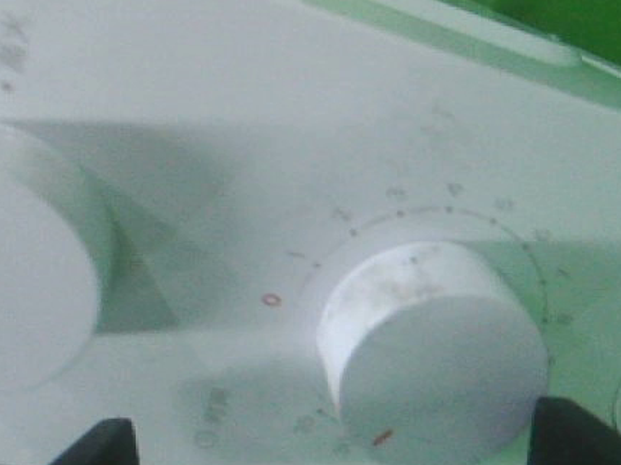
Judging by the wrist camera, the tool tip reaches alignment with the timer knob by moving up.
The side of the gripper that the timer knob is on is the right.
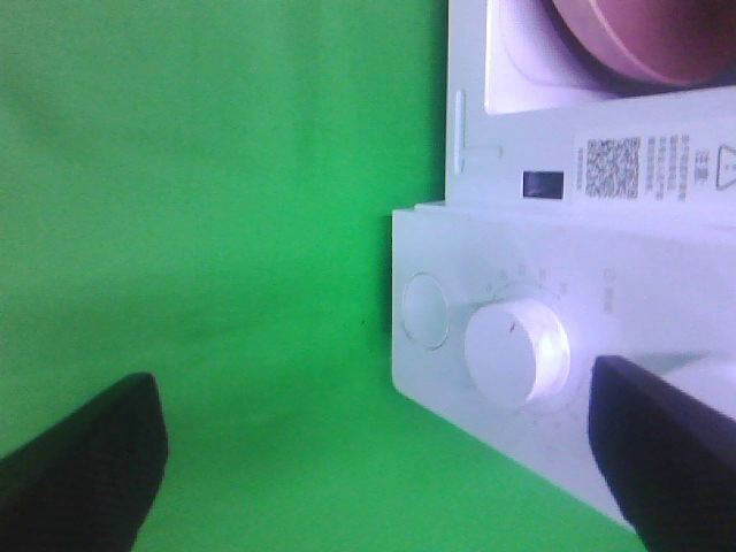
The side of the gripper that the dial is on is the right.
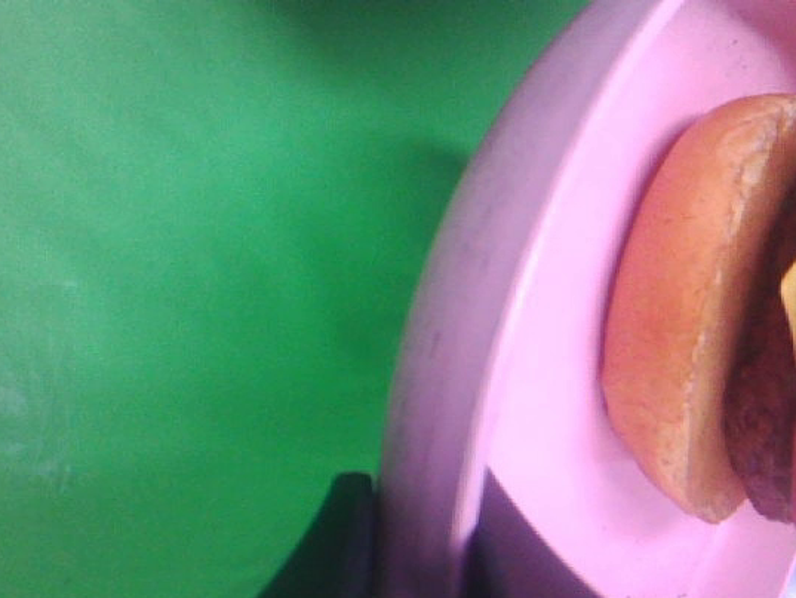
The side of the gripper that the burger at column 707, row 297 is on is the right.
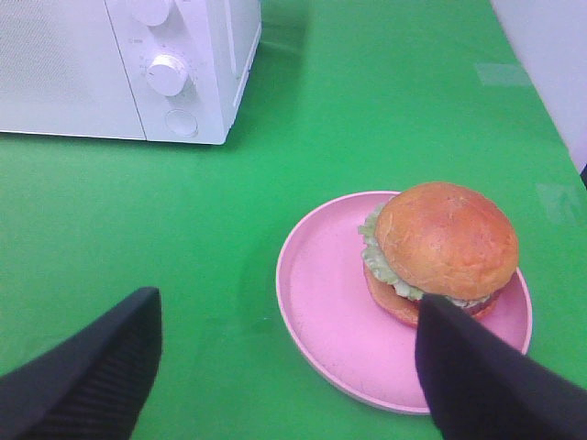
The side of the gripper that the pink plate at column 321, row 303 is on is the right.
